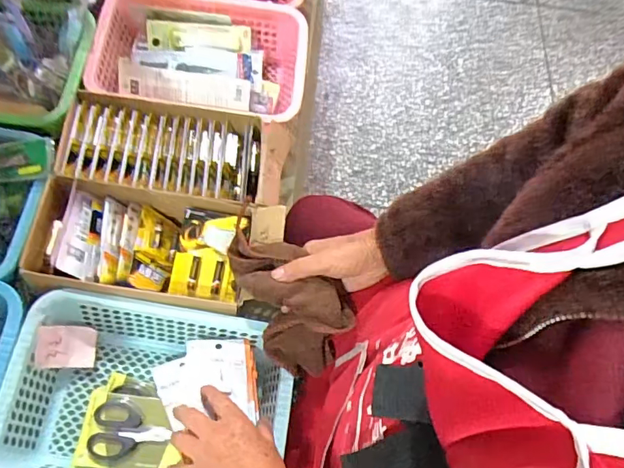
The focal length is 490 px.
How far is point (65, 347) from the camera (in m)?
0.592
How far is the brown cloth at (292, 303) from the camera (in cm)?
56.2
